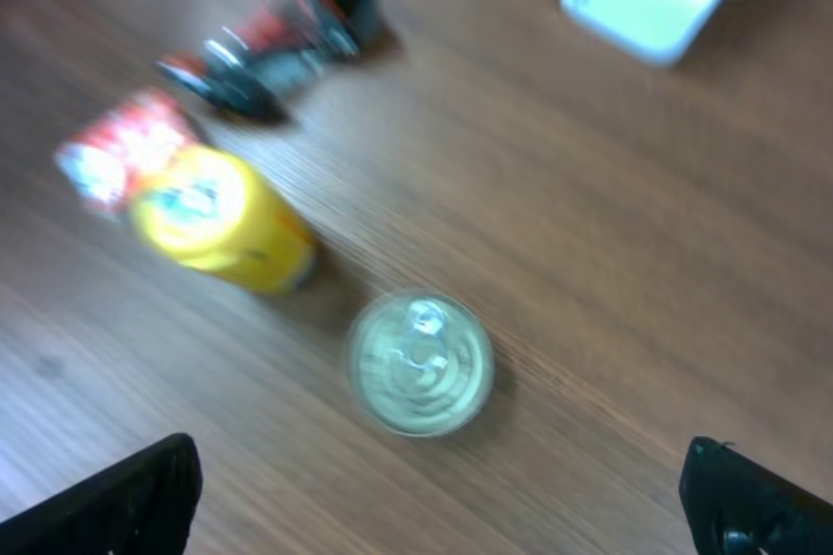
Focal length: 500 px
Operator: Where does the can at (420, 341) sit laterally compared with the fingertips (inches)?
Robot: 0.5 left
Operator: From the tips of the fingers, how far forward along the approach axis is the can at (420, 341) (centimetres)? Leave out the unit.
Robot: 15.6
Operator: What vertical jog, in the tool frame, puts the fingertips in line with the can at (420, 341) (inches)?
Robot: 2.8 down
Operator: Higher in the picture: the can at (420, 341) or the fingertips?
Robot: the can at (420, 341)
